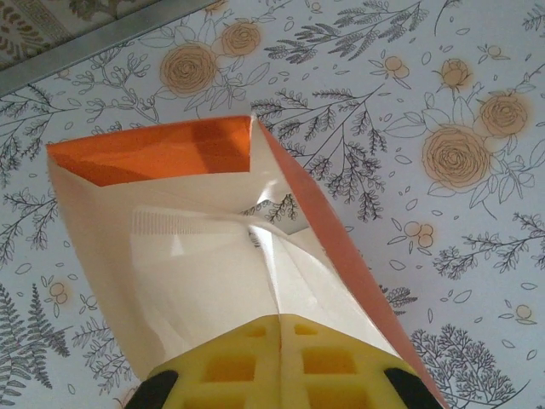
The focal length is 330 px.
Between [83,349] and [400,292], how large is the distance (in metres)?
0.186

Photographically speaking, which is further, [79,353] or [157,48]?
[157,48]

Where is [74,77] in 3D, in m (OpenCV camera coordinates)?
(-0.141, -0.090, 0.232)

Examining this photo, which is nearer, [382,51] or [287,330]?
[287,330]

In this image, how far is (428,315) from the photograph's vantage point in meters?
0.182

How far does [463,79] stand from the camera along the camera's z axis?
209 millimetres

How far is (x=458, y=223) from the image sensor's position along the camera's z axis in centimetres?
19.1

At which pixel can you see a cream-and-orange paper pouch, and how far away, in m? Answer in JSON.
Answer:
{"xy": [196, 256], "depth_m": 0.191}

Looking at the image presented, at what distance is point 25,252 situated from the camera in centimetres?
20.8

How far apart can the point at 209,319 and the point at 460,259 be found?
0.146 m

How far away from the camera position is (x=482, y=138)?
0.657 ft

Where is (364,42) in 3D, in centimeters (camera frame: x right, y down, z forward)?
(5.9, -10.8, 22.0)

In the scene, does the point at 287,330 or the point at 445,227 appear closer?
the point at 287,330

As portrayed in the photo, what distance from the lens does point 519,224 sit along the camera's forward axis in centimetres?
18.8

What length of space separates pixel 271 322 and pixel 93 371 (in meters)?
0.163

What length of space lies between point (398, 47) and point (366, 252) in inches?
5.38

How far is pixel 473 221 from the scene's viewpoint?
0.626 feet

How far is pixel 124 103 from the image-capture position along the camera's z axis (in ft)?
0.736
